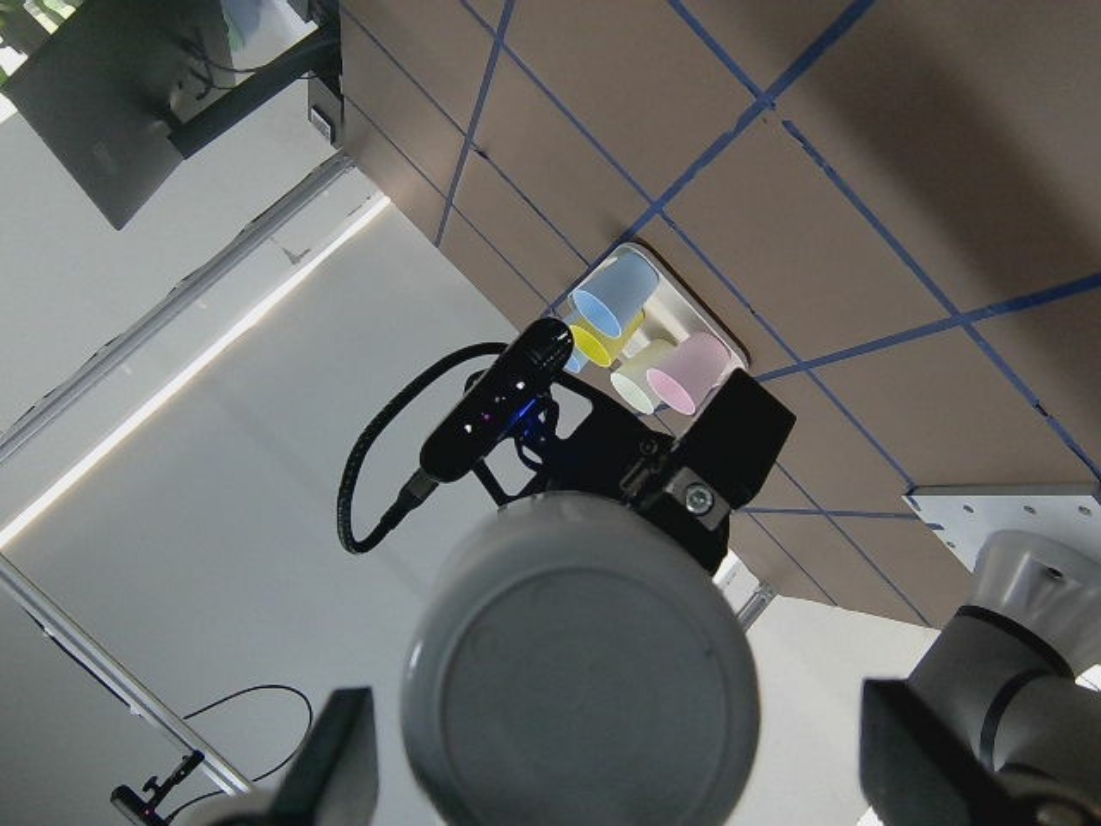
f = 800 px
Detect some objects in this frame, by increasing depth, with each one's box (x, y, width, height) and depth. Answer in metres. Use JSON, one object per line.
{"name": "blue plastic cup", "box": [571, 250, 88, 89], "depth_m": 0.943}
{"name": "pink plastic cup", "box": [647, 332, 84, 83], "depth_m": 0.958}
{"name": "yellow plastic cup", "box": [569, 311, 76, 57], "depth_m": 1.064}
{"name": "black monitor", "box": [0, 0, 339, 229], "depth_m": 1.078}

